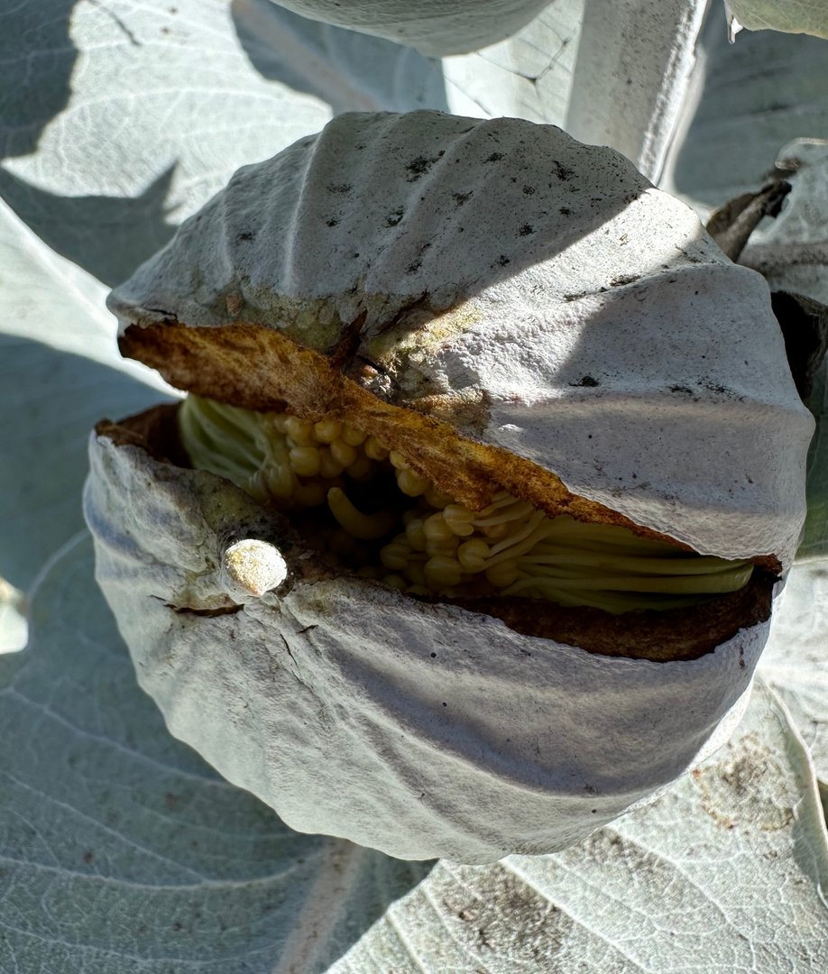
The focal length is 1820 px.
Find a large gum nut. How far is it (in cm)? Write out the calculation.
Location: (471, 392)
Edges: (406, 854), (494, 124)
Apparent span = √((494 - 406)² + (854 - 124)²) = 735 px
True span ≈ 5.9 cm
Depth = focal length × true span / apparent span = 1820 × 5.9 / 735 = 14.6 cm
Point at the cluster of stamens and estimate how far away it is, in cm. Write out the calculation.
Location: (440, 524)
Edges: (183, 438), (740, 586)
Apparent span = √((740 - 183)² + (586 - 438)²) = 576 px
True span ≈ 4.9 cm
Depth = focal length × true span / apparent span = 1820 × 4.9 / 576 = 15.5 cm
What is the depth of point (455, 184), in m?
0.148
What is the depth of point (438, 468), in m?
0.146
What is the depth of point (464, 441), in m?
0.141
